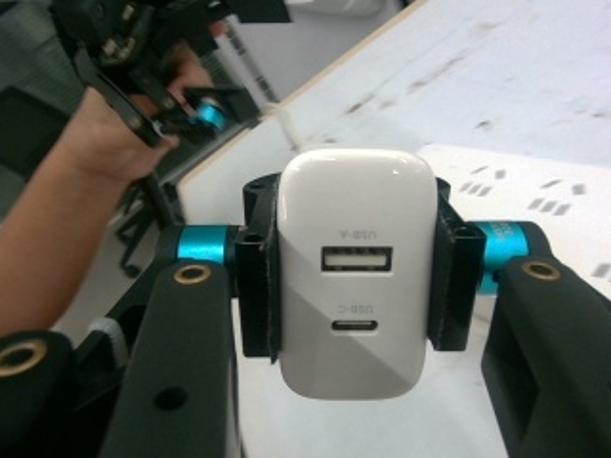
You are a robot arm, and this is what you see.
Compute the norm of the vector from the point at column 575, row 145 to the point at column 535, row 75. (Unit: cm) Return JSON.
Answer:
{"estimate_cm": 10.2}
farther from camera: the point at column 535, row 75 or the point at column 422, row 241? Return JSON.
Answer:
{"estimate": "point at column 535, row 75"}
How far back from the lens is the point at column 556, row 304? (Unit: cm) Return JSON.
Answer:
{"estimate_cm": 6.7}
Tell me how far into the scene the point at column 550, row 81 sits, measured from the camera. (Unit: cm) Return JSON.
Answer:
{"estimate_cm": 31.0}
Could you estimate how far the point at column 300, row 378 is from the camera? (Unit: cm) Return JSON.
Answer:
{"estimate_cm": 10.0}
